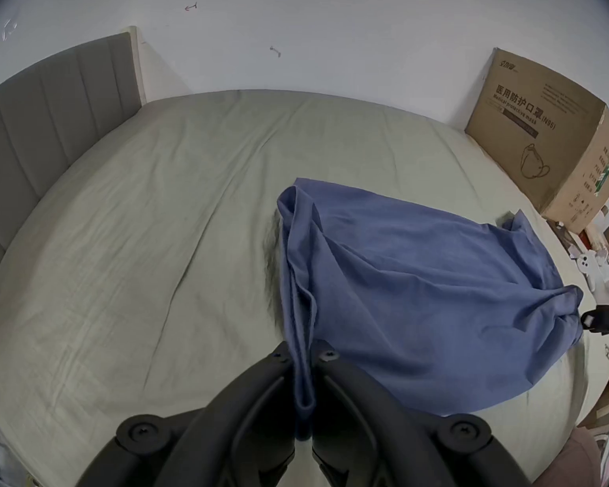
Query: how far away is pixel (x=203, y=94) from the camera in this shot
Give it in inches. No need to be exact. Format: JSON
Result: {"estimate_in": 28}
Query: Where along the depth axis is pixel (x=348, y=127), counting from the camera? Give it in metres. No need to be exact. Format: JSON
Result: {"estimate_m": 0.54}
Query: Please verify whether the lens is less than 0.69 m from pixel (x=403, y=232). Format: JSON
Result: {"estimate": true}
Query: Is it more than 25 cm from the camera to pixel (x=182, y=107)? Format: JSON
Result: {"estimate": true}
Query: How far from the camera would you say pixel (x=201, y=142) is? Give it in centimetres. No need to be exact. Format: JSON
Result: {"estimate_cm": 42}
